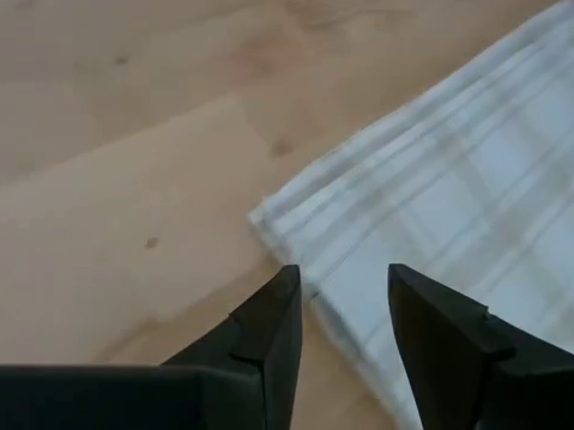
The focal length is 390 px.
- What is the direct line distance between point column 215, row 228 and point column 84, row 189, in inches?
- 2.7 inches
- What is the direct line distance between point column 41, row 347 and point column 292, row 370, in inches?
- 6.0 inches
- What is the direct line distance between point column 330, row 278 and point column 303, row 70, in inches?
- 5.3 inches
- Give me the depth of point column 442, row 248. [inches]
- Its depth is about 10.2 inches.
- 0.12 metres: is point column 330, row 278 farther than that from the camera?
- yes
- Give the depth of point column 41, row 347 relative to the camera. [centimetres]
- Roughly 18.2 centimetres from the viewpoint.
